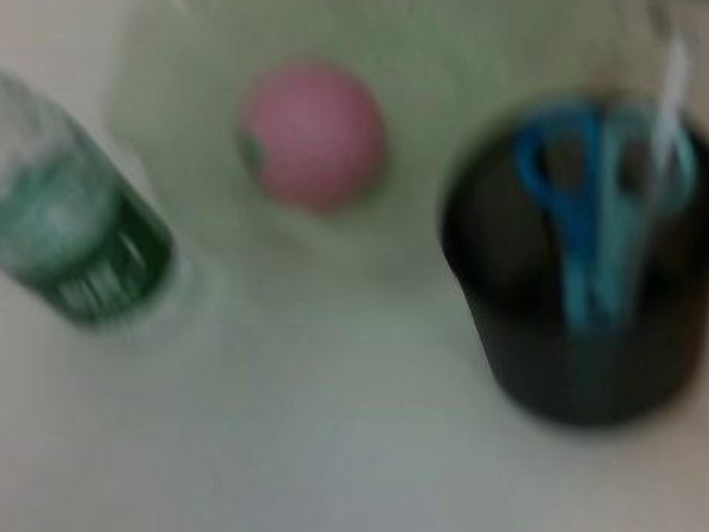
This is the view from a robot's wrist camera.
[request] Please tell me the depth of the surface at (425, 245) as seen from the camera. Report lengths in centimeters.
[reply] It's roughly 39 cm from the lens.
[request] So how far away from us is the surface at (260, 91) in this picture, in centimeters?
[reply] Maybe 38 cm.
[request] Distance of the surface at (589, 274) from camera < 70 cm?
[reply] yes
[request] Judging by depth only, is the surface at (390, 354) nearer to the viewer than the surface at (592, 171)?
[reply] no
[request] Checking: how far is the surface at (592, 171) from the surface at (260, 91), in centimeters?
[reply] Around 16 cm, point to point.
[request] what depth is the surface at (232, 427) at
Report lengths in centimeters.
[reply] Estimated at 37 cm.
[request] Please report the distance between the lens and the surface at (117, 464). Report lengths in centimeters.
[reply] Its depth is about 38 cm.
